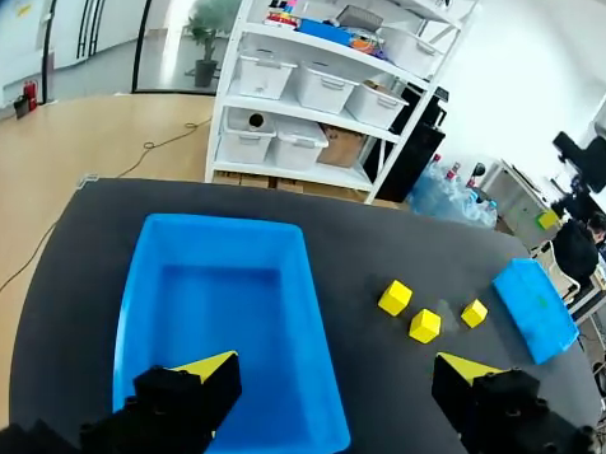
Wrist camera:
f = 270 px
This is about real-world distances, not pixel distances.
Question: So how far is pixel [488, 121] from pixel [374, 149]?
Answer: 1.25 metres.

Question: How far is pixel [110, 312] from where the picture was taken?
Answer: 0.22 metres.

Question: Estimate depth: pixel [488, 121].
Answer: 1.94 metres.

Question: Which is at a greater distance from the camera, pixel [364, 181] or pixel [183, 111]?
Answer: Pixel [183, 111].

